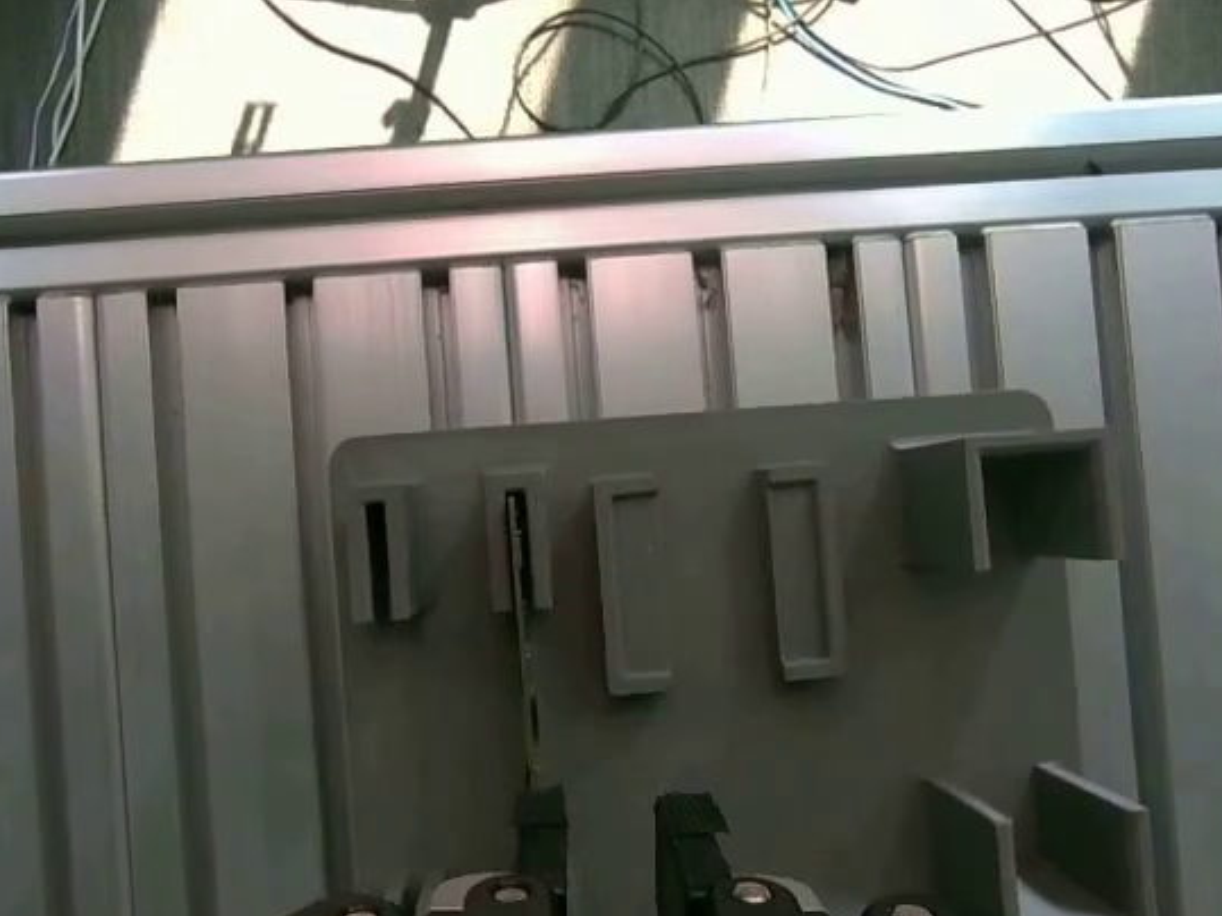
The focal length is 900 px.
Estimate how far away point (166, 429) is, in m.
0.260
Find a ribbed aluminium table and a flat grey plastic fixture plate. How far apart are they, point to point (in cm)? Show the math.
Ribbed aluminium table: at (60, 606), depth ≈ 25.4 cm
Flat grey plastic fixture plate: at (876, 699), depth ≈ 25.1 cm
Gap across the image ≈ 23.2 cm
Depth gap = 25.4 − 25.1 = 0.3 cm
Total distance = √(gap across the image² + depth gap²) = √(23.2² + 0.3²) = 23.2 cm
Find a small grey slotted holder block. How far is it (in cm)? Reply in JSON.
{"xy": [518, 543], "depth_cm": 22.9}
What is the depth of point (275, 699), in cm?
25.5
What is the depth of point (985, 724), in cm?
25.2
